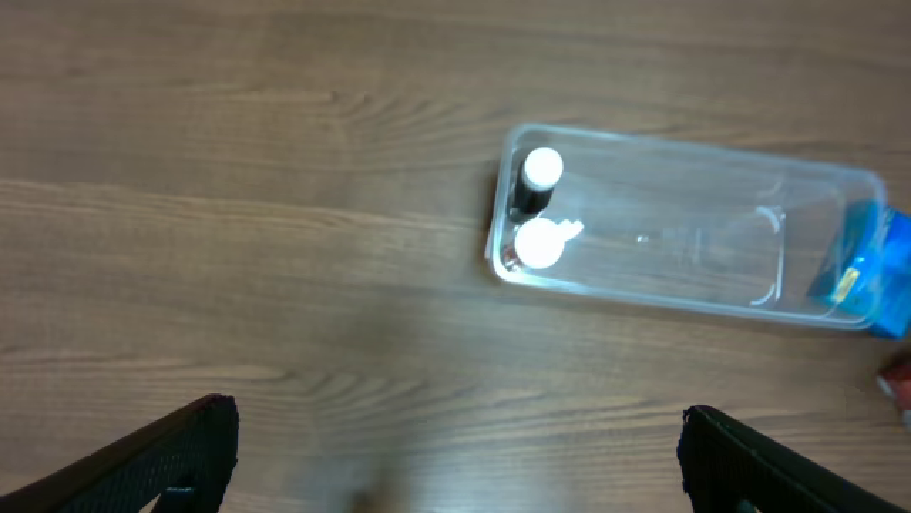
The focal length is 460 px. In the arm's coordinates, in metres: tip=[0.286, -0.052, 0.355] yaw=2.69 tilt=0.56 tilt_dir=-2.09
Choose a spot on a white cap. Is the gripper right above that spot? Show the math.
White cap: pixel (543, 168)
Going straight down, the gripper lands at: (437, 329)
Gap right in the picture ≈ 0.078 m
Gap up in the picture ≈ 0.129 m
Picture right, in the arm's axes = (cos(yaw), sin(yaw)) = (cos(2.69), sin(2.69)) = (-0.900, 0.436)
Picture up, in the arm's axes = (-sin(yaw), cos(yaw)) = (-0.436, -0.900)
Move = gap right × picture right + gap up × picture up = 0.078 × (-0.900, 0.436) + 0.129 × (-0.436, -0.900) = (-0.126, -0.082) m
Goal = tip + move = (0.286, -0.052) + (-0.126, -0.082) = (0.160, -0.134) m
Length of the move = √((-0.126)² + (-0.082)²) = 0.150 m
Lined up (within 0.02 m)? 0.150 ≥ 0.02, so no
